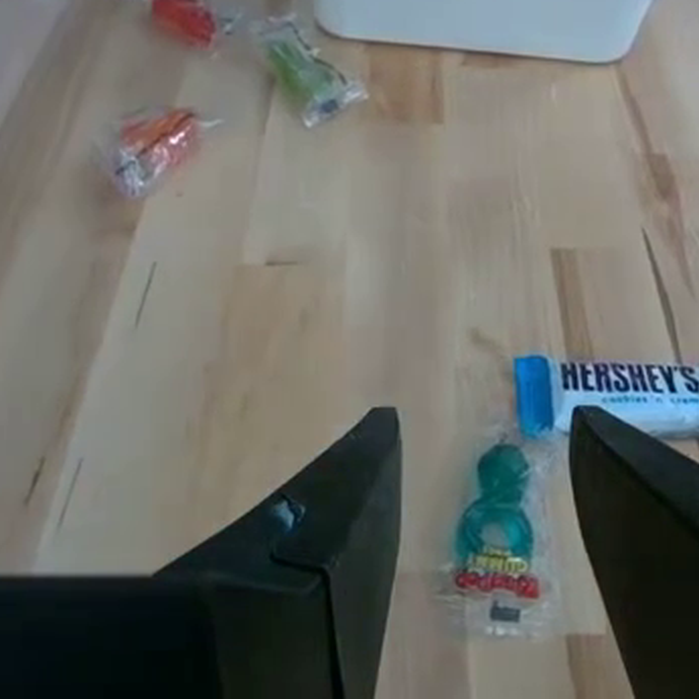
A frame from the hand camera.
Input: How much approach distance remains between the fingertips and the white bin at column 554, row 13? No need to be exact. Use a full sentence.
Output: The approach depth from the fingertips to the white bin at column 554, row 13 is about 0.28 meters.
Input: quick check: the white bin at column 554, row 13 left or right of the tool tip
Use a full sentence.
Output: With the gripper as reference, the white bin at column 554, row 13 sits to the right.
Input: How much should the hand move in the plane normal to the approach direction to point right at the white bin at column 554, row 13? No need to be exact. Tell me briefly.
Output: The gripper should go 0.05 meters right and 0.09 meters up.
